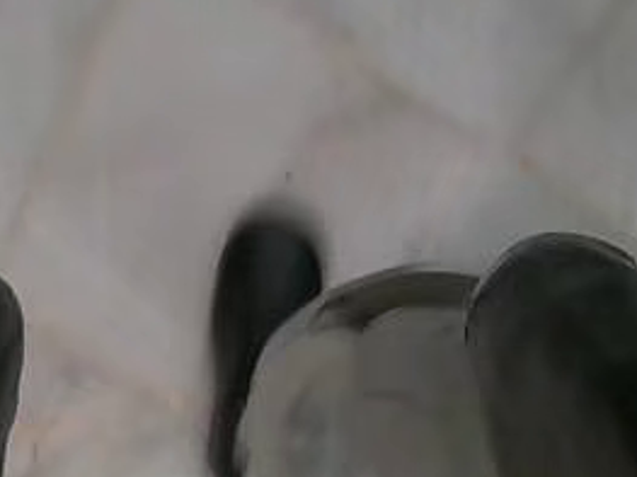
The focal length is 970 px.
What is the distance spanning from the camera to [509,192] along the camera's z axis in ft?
2.05

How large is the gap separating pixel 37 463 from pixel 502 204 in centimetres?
33.1

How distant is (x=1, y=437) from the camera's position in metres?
0.09

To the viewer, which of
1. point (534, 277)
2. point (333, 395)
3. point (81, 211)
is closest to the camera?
point (534, 277)

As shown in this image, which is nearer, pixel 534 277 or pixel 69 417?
pixel 534 277

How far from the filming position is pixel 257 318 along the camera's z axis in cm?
58.0

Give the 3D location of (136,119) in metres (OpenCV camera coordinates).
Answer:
(-0.111, -0.072, 0.582)

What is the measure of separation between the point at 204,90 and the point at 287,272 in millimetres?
121

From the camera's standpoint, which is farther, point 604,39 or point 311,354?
point 604,39

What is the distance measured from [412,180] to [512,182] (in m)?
0.06

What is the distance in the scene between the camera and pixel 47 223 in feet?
1.89

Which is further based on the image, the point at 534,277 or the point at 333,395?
the point at 333,395

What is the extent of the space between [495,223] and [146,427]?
25.1cm

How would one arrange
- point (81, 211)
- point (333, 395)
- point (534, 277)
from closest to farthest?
point (534, 277) → point (333, 395) → point (81, 211)

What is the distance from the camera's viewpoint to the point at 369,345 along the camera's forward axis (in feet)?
0.91

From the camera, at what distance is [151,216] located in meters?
0.59

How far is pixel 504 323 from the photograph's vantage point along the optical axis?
100mm

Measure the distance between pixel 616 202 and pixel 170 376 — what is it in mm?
299

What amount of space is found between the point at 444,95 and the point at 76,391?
0.954 ft

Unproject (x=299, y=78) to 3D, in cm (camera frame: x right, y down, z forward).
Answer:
(-1.3, -9.7, 59.7)

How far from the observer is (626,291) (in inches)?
3.63

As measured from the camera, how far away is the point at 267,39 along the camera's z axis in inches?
23.35

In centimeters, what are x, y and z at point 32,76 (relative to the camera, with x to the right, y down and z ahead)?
(-17.3, -9.9, 57.1)
